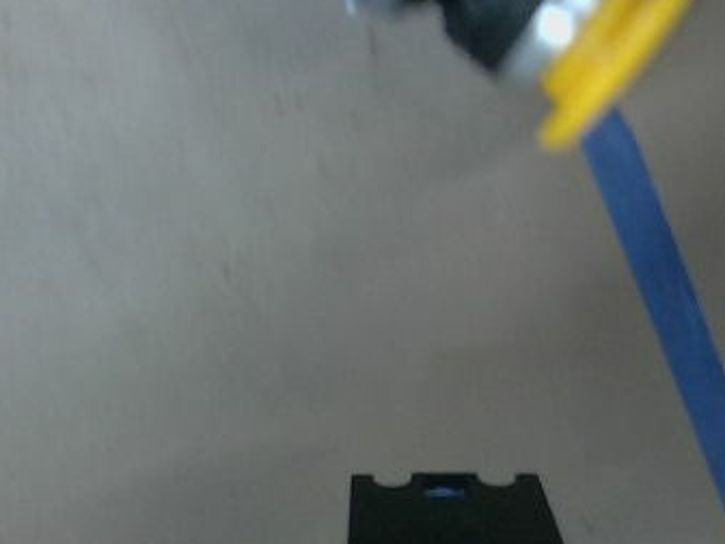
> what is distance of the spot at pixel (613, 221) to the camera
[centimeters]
Its depth is about 20.3 centimeters.
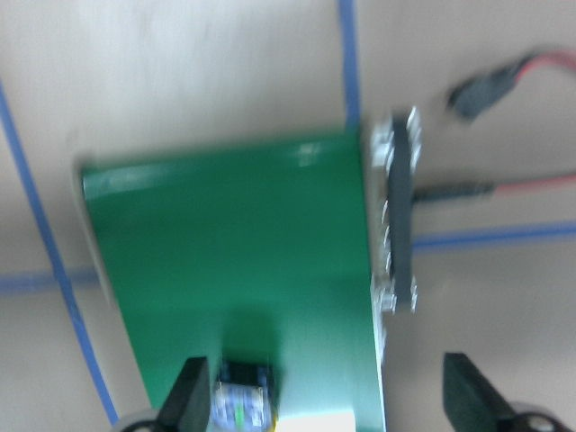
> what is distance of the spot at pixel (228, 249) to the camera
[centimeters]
Its depth is about 22.8 centimeters.
